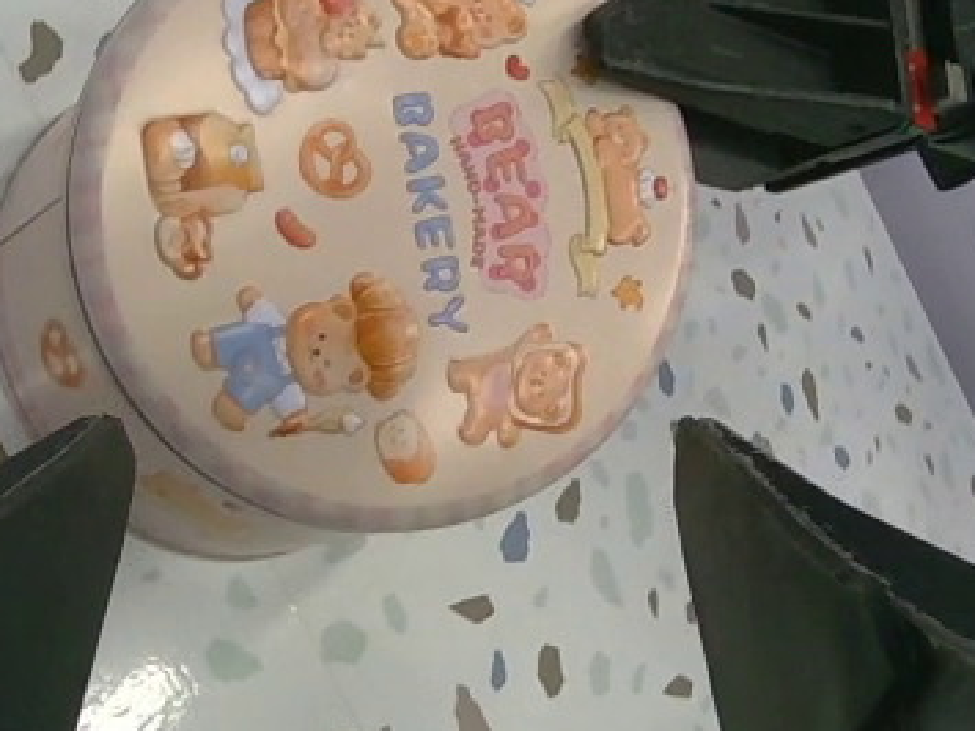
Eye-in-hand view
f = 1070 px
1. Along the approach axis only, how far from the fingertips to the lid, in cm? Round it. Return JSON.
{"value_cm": 6}
